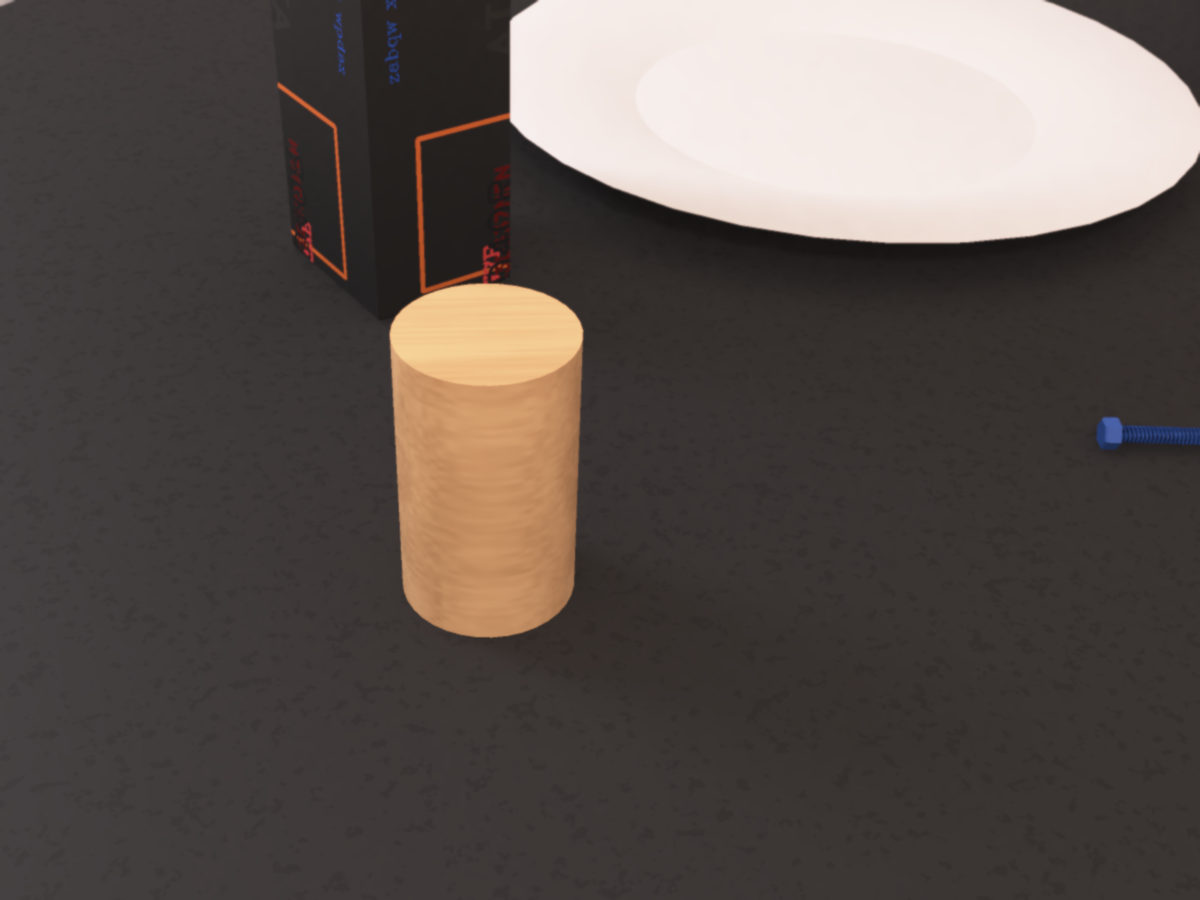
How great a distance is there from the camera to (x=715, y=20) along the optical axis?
53.0cm

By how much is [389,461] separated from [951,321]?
0.15 metres

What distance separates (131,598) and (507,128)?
14.8cm

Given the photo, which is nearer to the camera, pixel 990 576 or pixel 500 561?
pixel 500 561

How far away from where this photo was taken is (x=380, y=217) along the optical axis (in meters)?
0.36

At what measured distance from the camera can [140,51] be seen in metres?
0.51

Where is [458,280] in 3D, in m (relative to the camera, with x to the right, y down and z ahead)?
(-0.036, -0.043, 0.383)

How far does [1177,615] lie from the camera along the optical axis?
0.30 meters

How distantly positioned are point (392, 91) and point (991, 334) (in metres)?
0.16

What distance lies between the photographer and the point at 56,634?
0.28 metres

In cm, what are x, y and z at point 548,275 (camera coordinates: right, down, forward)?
(-1.3, -4.6, 39.6)

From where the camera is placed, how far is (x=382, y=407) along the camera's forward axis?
34.5 cm

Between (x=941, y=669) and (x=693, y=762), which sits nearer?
(x=693, y=762)

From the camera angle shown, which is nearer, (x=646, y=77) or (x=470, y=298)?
(x=470, y=298)

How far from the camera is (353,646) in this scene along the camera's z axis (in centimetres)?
28.2

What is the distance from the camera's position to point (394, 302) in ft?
1.23

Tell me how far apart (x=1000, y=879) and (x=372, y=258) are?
205 mm
